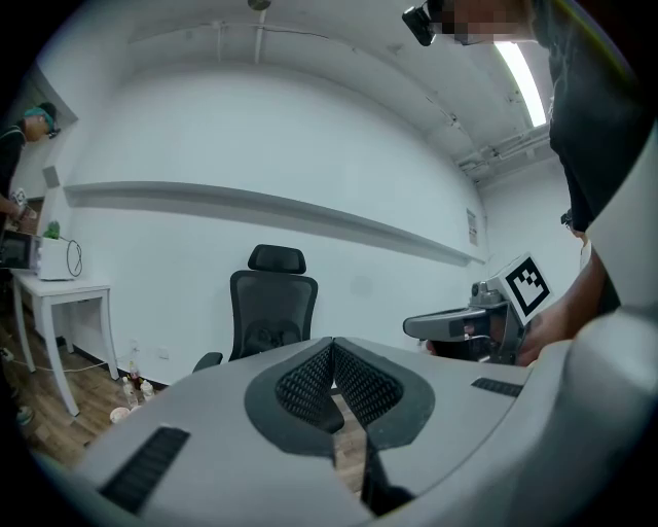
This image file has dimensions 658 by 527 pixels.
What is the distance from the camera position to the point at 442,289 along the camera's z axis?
5.168 ft

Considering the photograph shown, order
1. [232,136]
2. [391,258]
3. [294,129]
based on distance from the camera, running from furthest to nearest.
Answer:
[391,258] → [294,129] → [232,136]

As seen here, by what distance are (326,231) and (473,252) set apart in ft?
7.008

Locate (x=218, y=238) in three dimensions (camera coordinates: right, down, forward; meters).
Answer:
(-0.688, -0.155, 0.833)

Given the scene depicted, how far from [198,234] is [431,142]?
2.766 meters

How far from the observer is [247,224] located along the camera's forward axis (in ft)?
2.975

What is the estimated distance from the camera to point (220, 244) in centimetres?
83.7

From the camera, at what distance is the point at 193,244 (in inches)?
30.35

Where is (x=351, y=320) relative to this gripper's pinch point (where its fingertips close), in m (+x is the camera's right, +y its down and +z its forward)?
(0.149, 0.373, 0.996)

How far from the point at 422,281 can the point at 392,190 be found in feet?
3.053

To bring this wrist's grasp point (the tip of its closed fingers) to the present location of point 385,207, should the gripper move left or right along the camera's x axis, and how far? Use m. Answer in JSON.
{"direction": "right", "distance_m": 0.416}

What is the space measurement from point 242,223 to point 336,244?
0.659 m

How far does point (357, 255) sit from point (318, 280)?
36.3cm

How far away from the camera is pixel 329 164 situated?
0.976m

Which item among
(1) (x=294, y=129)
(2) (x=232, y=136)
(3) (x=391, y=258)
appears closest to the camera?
(2) (x=232, y=136)

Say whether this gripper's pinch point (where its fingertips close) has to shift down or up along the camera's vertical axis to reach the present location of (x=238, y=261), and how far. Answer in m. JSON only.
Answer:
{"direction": "up", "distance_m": 0.062}

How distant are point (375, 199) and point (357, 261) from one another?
49.9 cm

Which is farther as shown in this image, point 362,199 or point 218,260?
point 362,199

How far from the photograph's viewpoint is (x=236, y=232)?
0.880 metres

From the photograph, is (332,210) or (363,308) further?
(363,308)

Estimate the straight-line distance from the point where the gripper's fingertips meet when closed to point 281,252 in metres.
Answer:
0.893

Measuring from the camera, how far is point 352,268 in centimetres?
115.0

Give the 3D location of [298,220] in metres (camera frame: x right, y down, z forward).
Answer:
(-0.215, -0.293, 1.035)

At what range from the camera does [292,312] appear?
0.880 m

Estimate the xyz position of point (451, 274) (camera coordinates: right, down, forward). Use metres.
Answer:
(1.561, 0.141, 1.690)

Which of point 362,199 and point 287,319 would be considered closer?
point 287,319

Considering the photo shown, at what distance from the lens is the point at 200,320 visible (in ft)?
2.466
